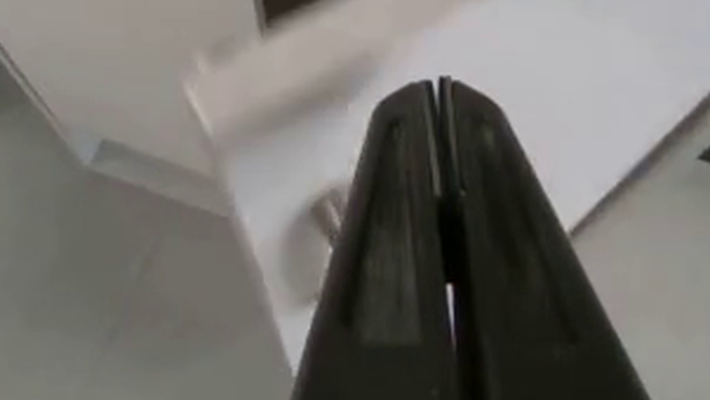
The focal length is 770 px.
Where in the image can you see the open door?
[694,34]

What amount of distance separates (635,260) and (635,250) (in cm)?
1.3

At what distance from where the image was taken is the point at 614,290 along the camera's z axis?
96.4 centimetres

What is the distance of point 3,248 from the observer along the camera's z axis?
39.02 inches

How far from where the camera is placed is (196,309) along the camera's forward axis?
0.967m

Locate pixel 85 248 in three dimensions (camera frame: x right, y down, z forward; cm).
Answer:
(-34.0, 5.9, 99.1)

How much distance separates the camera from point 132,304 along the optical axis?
970 mm

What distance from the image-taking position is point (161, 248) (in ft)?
3.239

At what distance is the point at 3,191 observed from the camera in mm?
1014

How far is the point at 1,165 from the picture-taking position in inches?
40.31

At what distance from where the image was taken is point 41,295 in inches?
38.32

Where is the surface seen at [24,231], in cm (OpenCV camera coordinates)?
(-42.0, 3.8, 99.7)
